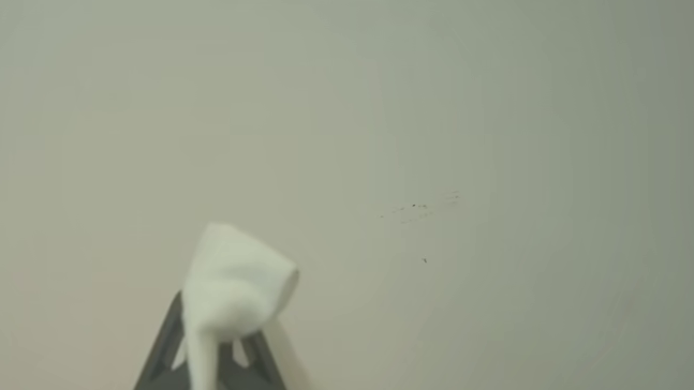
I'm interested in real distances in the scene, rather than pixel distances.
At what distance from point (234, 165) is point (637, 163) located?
0.739ft

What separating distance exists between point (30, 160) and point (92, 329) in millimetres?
103

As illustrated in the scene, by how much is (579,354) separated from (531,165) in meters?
0.105

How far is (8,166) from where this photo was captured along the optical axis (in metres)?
0.269

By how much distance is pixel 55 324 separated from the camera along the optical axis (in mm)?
271

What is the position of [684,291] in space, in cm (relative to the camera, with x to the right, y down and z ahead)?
(17.9, 5.4, 31.4)

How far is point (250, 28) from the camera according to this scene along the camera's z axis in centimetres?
30.8

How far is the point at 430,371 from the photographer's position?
283mm

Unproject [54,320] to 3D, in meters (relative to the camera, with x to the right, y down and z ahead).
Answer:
(-0.168, 0.070, 0.271)

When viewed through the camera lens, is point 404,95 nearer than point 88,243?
No

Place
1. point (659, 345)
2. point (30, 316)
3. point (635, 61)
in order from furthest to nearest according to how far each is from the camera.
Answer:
point (635, 61) → point (659, 345) → point (30, 316)

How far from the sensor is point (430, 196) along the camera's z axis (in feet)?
1.036

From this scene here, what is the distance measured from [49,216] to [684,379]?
1.139ft

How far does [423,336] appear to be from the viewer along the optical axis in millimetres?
295

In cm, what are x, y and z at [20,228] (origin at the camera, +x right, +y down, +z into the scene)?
(-18.3, 1.6, 26.9)

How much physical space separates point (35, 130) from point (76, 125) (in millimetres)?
23

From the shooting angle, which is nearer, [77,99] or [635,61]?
[77,99]

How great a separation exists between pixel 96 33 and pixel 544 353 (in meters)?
0.297

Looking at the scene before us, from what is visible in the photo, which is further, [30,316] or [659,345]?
[659,345]

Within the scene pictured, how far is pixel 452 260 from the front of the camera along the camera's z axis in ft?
1.031

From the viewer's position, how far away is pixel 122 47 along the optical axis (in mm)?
288

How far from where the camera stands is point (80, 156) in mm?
279

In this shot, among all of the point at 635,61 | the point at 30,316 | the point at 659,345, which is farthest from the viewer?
the point at 635,61
